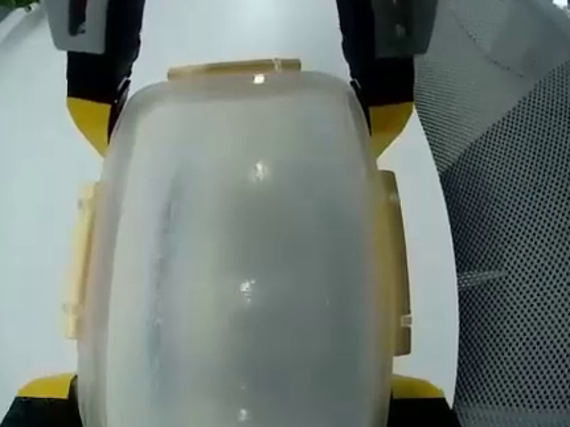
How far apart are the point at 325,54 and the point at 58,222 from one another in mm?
265

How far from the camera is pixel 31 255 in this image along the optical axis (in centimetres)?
14.9

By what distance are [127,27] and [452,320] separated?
227mm

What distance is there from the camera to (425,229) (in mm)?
168

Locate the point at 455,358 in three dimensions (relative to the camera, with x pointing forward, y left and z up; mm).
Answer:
(138, -115, -87)

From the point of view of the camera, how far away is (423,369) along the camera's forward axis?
0.136 m

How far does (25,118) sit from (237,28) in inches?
10.25

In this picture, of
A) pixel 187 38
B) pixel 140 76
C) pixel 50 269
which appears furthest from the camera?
pixel 187 38

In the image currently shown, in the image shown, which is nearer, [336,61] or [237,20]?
[336,61]

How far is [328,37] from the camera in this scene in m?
0.240

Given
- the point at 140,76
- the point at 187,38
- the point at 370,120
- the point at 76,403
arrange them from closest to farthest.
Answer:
1. the point at 76,403
2. the point at 370,120
3. the point at 140,76
4. the point at 187,38

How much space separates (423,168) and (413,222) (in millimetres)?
45

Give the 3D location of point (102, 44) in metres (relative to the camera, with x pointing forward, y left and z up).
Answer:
(0.075, 0.064, 0.068)

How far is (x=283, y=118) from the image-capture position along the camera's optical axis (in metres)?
0.123

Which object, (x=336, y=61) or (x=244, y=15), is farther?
(x=244, y=15)

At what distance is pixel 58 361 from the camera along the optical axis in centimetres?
12.3

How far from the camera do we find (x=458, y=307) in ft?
0.494

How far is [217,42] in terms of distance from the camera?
232mm

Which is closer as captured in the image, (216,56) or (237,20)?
(216,56)

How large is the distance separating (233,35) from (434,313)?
0.955ft

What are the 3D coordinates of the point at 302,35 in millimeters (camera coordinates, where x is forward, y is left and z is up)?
(240, -24, 179)

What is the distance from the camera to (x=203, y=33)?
24.0 cm

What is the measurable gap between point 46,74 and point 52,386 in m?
0.384
